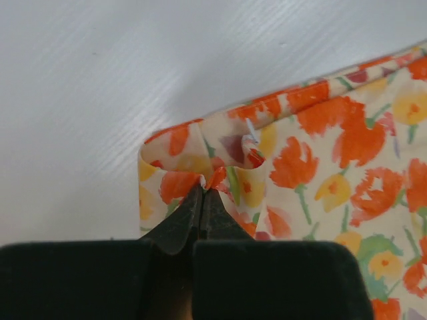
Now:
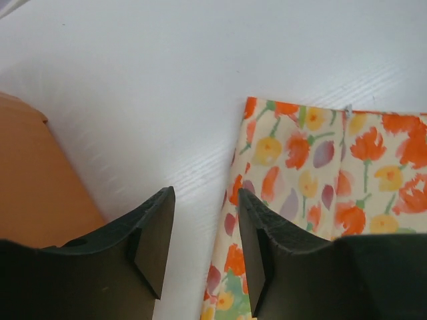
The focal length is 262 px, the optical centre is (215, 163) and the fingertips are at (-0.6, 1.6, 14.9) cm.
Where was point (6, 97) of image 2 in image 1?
out of view
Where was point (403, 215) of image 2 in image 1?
[365, 224]
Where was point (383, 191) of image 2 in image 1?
[331, 210]
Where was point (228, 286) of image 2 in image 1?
out of view
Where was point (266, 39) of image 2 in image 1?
out of view
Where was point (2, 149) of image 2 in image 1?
out of view
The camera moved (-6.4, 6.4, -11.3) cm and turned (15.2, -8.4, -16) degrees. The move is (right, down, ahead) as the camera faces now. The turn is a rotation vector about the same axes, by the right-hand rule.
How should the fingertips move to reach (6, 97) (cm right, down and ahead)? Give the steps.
In image 1: out of view, so can't triangulate
Depth by eye ≈ 27.1 cm
Right of the camera ≈ -21.9 cm
Down from the camera ≈ -7.0 cm
From the fingertips = (right, down, depth) - fingertips = (-21.9, -7.0, 27.1) - (-0.6, 1.6, 14.9) = (-21.3, -8.6, 12.2) cm
Between the fingers? no
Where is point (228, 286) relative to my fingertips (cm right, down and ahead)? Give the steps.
In image 1: out of view, so can't triangulate
Depth by eye ≈ 29.1 cm
Right of the camera = (x - centre x) × depth / focal length = (228 - 215) × 29.1 / 262 = 1.4 cm
Down from the camera = (y - centre y) × depth / focal length = (286 - 163) × 29.1 / 262 = 13.7 cm
From the fingertips = (right, down, depth) - fingertips = (1.4, 13.7, 29.1) - (-0.6, 1.6, 14.9) = (2.0, 12.1, 14.2) cm
Between the fingers? no
